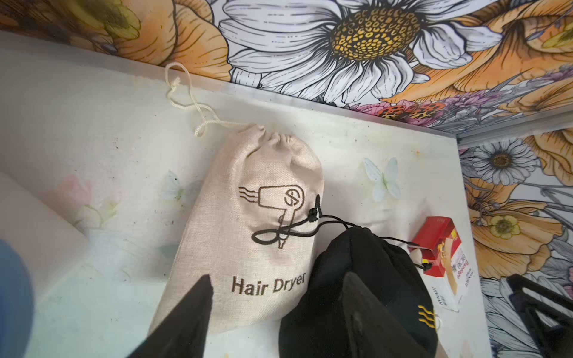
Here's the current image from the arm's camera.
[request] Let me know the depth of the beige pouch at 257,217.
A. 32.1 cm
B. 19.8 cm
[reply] B.
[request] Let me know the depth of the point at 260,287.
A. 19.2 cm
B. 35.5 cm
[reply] A.
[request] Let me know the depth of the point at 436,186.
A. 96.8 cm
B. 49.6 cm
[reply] B.
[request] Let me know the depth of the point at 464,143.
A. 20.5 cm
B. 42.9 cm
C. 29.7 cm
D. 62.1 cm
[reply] D.
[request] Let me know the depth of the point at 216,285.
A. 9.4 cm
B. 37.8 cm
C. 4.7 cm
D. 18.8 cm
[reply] D.
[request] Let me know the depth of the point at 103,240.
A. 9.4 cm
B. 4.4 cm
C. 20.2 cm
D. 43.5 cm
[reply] C.
